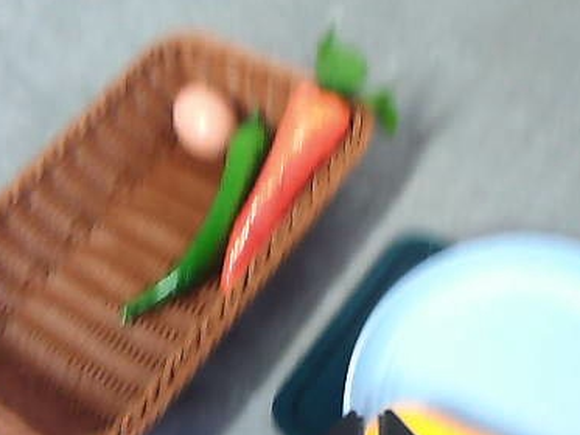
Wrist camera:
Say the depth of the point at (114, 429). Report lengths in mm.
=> Roughly 373 mm from the viewpoint.
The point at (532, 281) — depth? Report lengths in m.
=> About 0.417 m.
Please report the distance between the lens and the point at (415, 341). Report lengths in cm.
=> I'd estimate 42.3 cm.
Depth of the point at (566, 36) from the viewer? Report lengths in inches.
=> Somewhere near 21.8 in.
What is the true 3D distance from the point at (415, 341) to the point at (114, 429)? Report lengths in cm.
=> Best guess: 17.9 cm.
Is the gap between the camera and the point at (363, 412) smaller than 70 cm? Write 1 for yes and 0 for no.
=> 1
